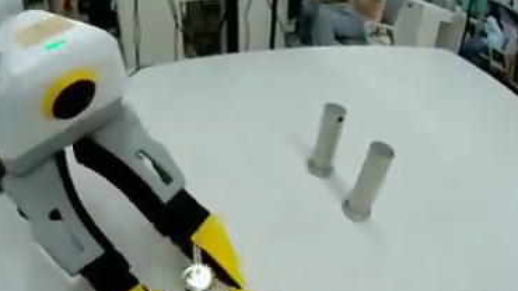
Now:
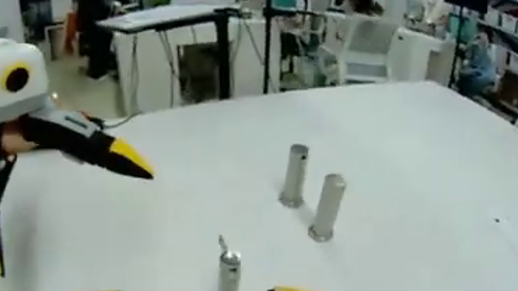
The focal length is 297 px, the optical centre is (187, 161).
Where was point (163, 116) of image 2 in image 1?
[170, 70]
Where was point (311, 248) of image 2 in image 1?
[346, 225]
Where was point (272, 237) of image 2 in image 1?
[302, 211]
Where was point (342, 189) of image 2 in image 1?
[388, 160]
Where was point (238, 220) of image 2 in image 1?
[262, 190]
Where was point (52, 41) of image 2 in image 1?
[51, 1]
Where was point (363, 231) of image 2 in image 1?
[400, 207]
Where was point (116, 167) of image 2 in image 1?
moved
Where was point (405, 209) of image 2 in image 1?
[439, 184]
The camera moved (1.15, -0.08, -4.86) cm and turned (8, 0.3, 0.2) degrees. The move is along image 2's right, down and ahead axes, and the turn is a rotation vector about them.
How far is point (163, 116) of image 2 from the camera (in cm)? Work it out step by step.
Same point in image 1: (170, 70)
Lens distortion: small
With the camera's turn undone = (170, 70) rotated by (-8, -0.3, -0.2) degrees = (169, 114)
Parallax in x = 169 - 163 = 6 px, too small to triangulate
Depth: about 51.6 cm
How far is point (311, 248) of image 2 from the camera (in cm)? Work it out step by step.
Same point in image 1: (346, 225)
Lens distortion: too large to triangulate
Depth: about 24.5 cm
